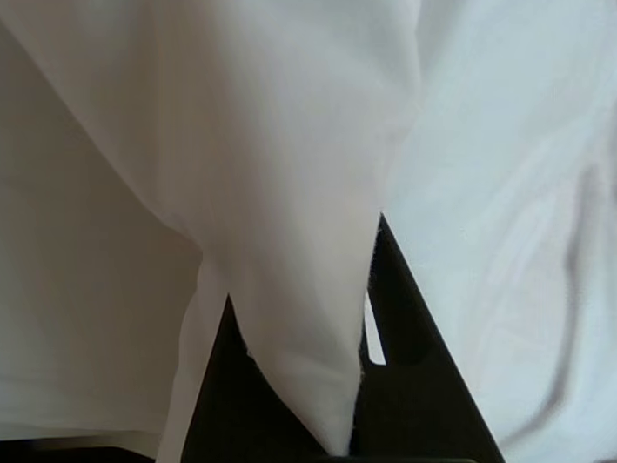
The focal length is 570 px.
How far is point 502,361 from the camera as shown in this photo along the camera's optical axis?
1.930 ft

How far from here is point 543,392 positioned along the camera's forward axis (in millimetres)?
704

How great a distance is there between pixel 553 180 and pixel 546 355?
21.8 cm

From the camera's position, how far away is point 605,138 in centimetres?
97.4

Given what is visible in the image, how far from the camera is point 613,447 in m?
0.87

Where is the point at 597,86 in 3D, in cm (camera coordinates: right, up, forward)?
(44.2, 22.4, 89.7)

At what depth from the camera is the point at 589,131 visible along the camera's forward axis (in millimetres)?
886

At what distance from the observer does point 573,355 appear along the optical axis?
2.380 ft

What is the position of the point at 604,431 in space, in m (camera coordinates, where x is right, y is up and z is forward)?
(0.413, -0.280, 0.835)

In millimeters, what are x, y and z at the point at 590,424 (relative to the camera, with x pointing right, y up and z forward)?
(372, -256, 789)

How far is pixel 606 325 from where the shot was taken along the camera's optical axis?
2.592 ft

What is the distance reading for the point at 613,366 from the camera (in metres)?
0.80

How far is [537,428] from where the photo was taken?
0.71 meters
